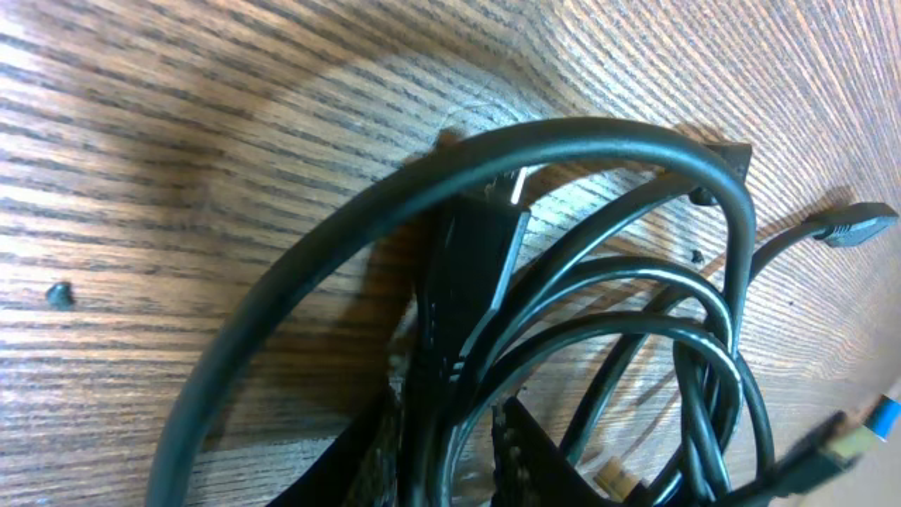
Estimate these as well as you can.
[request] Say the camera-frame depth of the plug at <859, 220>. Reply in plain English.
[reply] From the lens, the plug at <859, 220> is about 18 centimetres away.
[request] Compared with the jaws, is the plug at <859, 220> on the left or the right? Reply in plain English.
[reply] With the gripper as reference, the plug at <859, 220> sits to the right.
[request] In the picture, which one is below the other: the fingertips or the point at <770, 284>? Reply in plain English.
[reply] The fingertips appear below the point at <770, 284> in the picture.
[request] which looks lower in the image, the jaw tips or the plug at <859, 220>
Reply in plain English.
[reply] In the image, the jaw tips appear lower than the plug at <859, 220>.
